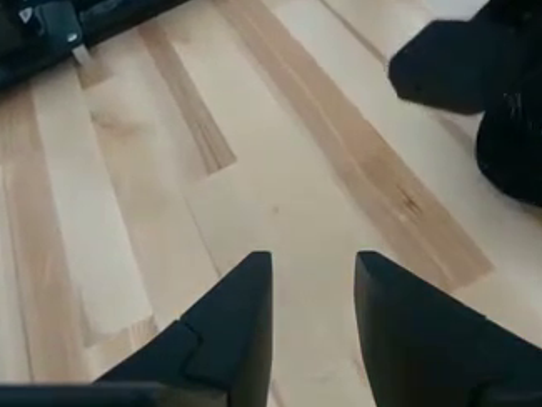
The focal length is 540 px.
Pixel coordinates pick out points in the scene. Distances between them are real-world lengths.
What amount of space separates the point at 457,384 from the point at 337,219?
262mm

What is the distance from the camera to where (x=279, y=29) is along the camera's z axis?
0.45 metres

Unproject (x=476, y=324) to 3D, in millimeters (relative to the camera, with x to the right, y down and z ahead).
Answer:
(28, 16, 74)

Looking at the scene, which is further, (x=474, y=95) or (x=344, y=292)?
(x=344, y=292)

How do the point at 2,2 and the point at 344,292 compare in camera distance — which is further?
the point at 2,2

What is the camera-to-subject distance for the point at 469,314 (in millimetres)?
78

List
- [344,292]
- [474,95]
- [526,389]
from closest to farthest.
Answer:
1. [526,389]
2. [474,95]
3. [344,292]

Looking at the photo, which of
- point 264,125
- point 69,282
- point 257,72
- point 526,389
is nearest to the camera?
point 526,389

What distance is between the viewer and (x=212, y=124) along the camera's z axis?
0.40 m

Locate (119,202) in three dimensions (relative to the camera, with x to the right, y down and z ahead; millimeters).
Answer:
(-105, -1, 374)

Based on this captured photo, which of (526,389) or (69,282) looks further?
(69,282)

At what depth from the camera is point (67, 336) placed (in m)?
0.32

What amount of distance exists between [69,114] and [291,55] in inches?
7.46

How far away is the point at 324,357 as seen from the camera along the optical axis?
10.98 inches

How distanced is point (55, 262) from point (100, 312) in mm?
57

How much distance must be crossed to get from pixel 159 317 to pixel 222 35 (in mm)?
257

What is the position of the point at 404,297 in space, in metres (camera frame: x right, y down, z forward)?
(0.020, 0.014, 0.084)

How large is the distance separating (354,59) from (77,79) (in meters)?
0.24

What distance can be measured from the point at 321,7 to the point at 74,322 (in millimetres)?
314

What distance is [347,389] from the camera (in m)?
0.27

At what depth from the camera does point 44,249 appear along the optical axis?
36.5 cm

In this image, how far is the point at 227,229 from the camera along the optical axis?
0.34 meters

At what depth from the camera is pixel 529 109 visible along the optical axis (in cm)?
29.3
